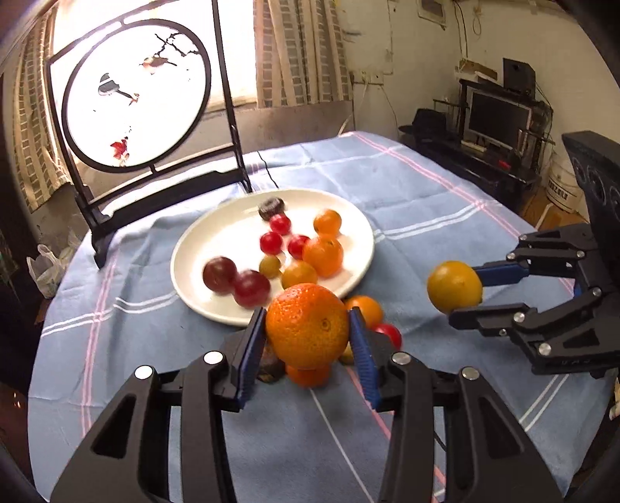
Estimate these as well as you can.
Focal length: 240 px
Question: Point to a black stand, then give the depth in millimeters.
Answer: 136,97, 265 mm

Question: Do you see a white plate anywhere? (yes/no)
Answer: yes

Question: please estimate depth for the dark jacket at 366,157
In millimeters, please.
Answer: no dark jacket in this image

